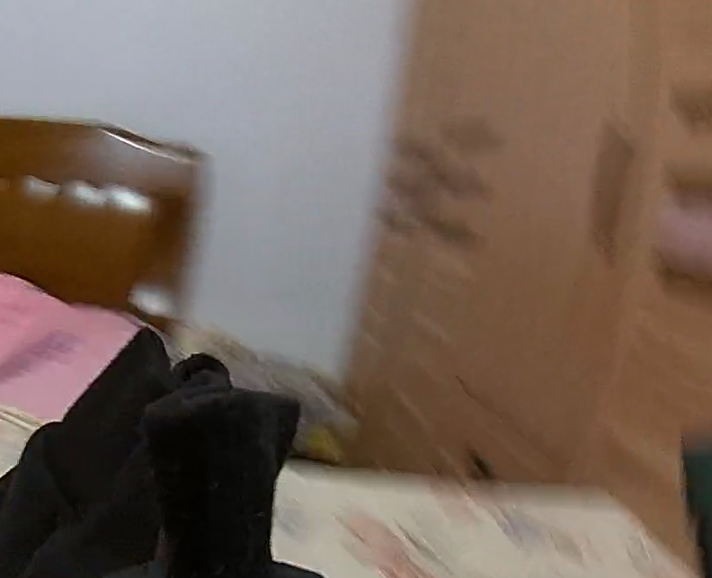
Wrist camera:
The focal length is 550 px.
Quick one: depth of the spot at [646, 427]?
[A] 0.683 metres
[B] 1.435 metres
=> A
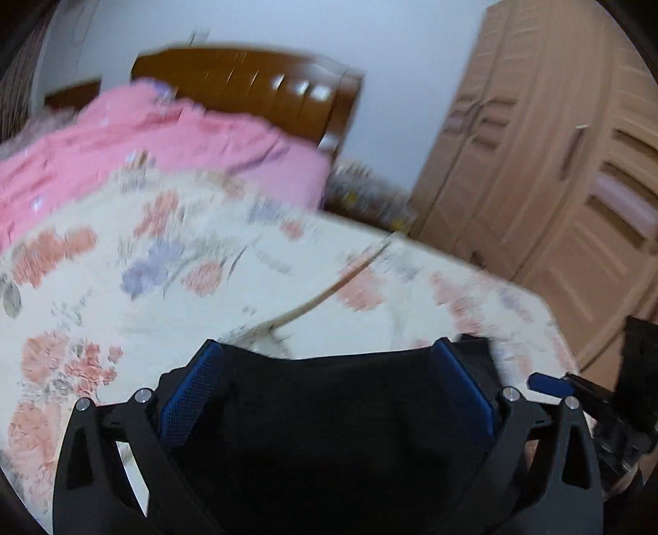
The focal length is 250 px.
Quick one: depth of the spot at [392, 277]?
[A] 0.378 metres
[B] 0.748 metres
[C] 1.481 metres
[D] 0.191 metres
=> A
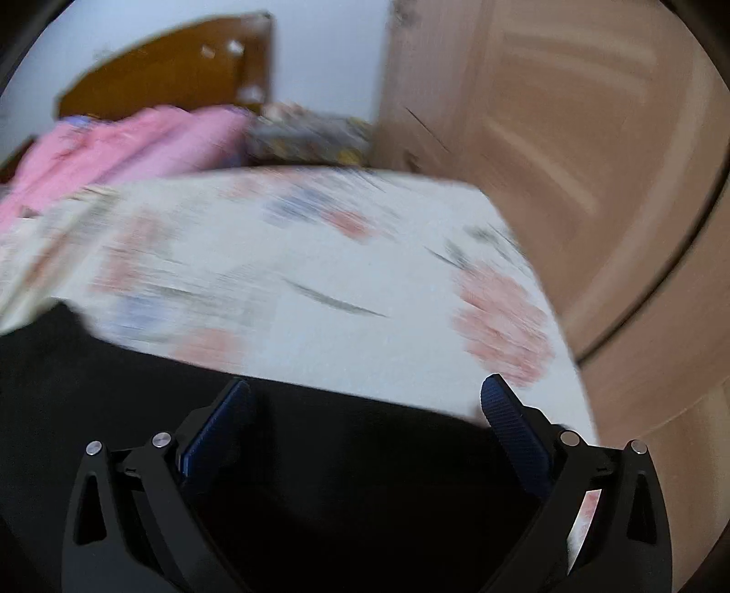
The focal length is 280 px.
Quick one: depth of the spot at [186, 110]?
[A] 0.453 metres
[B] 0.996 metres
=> B
